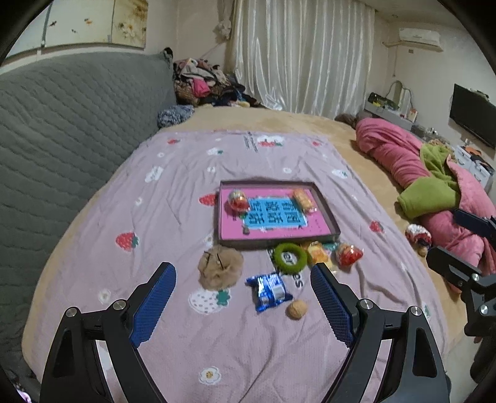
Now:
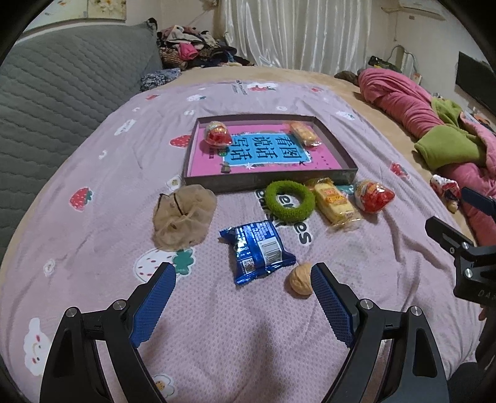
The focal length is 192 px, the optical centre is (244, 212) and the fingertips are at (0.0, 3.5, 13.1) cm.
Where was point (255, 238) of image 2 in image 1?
[269, 285]
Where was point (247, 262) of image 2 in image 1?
[264, 298]
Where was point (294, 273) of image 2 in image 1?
[291, 305]
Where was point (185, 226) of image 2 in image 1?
[225, 275]
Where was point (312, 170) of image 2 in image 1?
[307, 236]
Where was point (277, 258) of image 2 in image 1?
[281, 296]
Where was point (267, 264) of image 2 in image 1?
[275, 300]
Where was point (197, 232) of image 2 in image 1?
[231, 279]
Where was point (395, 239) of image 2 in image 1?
[362, 283]
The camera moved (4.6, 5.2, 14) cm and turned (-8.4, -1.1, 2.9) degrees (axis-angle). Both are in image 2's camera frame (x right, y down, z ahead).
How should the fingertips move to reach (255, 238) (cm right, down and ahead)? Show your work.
In image 1: (269, 285)
Lens distortion: too large to triangulate
Depth by eye ≈ 21.3 cm
Right of the camera = (x - centre x) × depth / focal length = (255 - 244) × 21.3 / 192 = 1.2 cm
Down from the camera = (y - centre y) × depth / focal length = (238 - 212) × 21.3 / 192 = 2.9 cm
Offset = (right, down, depth) - fingertips = (1.2, 2.9, 21.3) - (0.0, 3.5, 13.1) = (1.2, -0.6, 8.2) cm
If I closed now, would that point be between the fingertips? no
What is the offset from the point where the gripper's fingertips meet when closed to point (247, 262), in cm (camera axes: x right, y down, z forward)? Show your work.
In image 1: (264, 298)
Lens distortion: too large to triangulate
Depth by eye ≈ 19.7 cm
Right of the camera = (x - centre x) × depth / focal length = (247 - 244) × 19.7 / 192 = 0.3 cm
Down from the camera = (y - centre y) × depth / focal length = (262 - 212) × 19.7 / 192 = 5.1 cm
Offset = (right, down, depth) - fingertips = (0.3, 5.1, 19.7) - (0.0, 3.5, 13.1) = (0.3, 1.6, 6.6) cm
If I closed now, would that point be between the fingertips? no
